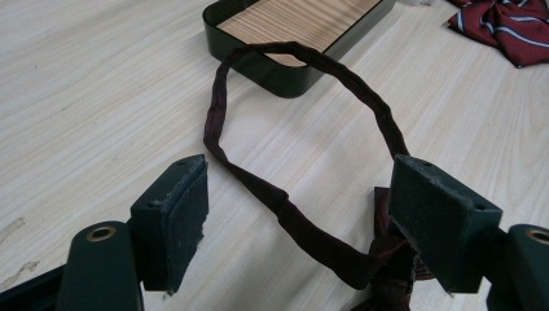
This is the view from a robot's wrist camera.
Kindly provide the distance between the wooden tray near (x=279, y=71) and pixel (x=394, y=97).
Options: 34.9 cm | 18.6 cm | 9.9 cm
9.9 cm
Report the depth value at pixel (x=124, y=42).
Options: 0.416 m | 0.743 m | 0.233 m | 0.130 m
0.233 m
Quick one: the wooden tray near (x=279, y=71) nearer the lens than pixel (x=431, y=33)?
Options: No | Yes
Yes
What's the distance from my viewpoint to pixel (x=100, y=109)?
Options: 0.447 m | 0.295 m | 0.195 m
0.195 m
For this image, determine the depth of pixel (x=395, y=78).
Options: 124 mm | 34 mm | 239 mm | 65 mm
239 mm
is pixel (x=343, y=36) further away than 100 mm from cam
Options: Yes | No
Yes
